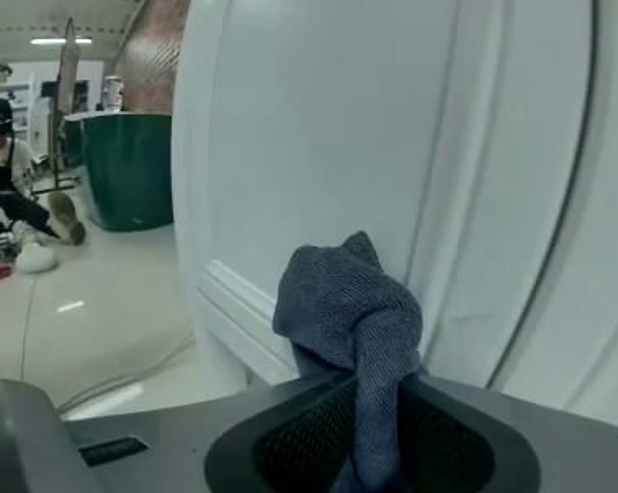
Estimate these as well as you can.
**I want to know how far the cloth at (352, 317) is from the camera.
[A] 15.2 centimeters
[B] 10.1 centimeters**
B

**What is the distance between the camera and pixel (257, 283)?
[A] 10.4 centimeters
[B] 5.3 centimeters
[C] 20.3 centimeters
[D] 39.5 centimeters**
C

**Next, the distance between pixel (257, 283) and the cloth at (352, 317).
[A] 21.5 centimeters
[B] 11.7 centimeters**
B

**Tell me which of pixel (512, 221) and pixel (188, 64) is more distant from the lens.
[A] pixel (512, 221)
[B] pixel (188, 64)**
B

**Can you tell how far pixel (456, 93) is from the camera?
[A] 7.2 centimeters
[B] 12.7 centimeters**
A

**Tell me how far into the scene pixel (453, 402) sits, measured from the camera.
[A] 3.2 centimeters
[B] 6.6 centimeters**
B

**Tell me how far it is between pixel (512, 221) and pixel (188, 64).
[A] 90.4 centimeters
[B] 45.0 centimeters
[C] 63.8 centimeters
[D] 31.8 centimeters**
D

